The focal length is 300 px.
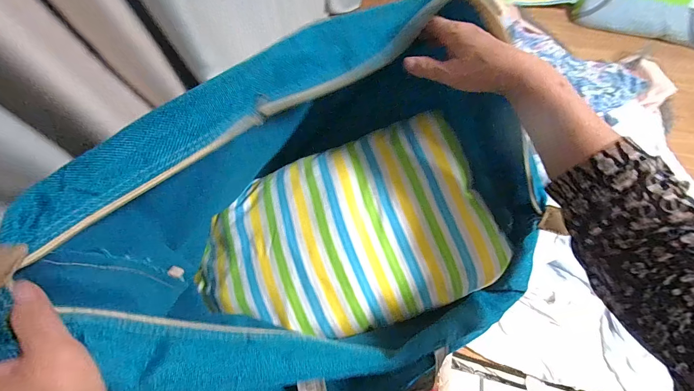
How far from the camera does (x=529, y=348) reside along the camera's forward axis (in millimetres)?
785

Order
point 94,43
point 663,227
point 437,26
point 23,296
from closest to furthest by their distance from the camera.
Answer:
point 23,296 → point 663,227 → point 437,26 → point 94,43

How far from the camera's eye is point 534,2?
143.6 cm

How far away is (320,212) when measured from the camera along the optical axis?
412 mm

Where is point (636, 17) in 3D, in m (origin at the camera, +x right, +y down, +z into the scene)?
(1.233, -0.756, 1.263)

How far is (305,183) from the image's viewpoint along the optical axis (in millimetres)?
436

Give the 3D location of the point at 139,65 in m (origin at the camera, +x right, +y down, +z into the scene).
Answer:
(-0.297, -0.185, 0.423)

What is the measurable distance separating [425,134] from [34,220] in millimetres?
409

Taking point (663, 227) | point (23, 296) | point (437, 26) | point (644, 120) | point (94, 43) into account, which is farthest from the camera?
point (644, 120)

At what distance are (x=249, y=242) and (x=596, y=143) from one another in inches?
16.25

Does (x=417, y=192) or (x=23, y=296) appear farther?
(x=417, y=192)

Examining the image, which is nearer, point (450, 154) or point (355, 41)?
point (355, 41)

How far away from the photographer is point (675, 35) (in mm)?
1270

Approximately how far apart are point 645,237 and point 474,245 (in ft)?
0.578

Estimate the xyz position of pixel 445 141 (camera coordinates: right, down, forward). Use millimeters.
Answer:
(139, -76, 419)

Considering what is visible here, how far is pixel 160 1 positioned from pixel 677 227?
1.895 feet

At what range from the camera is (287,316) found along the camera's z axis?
1.295 feet

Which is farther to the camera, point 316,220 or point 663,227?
point 316,220

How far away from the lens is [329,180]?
0.427 m

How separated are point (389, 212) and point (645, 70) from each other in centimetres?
147.6

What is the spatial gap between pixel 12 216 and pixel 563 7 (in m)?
1.931

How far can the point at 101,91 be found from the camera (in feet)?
1.219

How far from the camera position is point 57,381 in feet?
0.614
